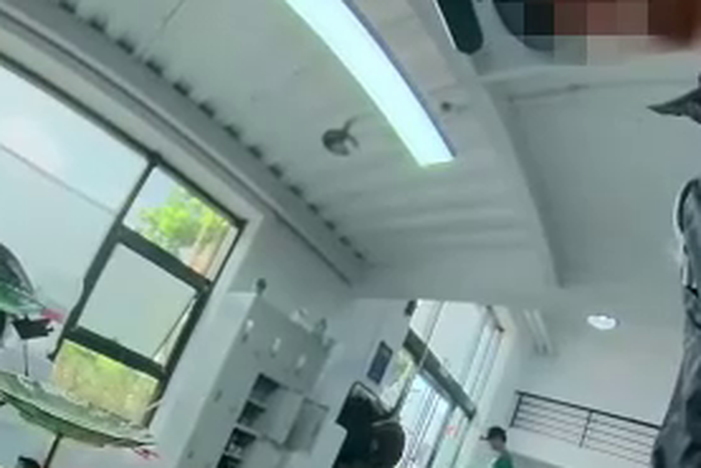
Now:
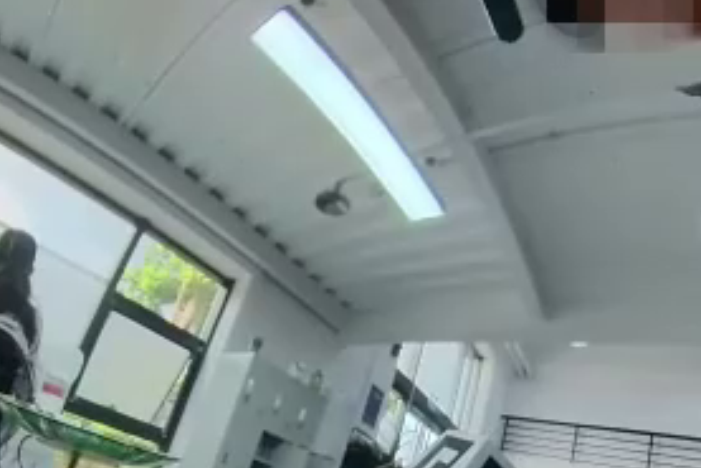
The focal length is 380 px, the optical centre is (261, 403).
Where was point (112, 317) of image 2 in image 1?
[118, 250]
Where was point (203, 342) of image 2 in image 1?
[210, 282]
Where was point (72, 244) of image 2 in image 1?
[82, 175]
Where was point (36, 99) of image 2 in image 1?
[52, 32]
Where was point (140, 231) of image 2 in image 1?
[151, 165]
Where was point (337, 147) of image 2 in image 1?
[346, 85]
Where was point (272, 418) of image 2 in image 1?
[269, 361]
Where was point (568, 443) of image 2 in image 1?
[579, 427]
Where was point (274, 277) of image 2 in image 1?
[287, 220]
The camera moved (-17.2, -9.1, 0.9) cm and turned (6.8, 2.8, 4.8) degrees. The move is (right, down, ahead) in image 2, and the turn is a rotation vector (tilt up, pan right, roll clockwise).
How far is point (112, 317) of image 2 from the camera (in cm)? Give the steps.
In image 1: (118, 250)
Lens distortion: too large to triangulate
Depth ≈ 279.5 cm
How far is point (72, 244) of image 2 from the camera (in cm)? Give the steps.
In image 1: (82, 175)
Lens distortion: too large to triangulate
Depth ≈ 255.6 cm
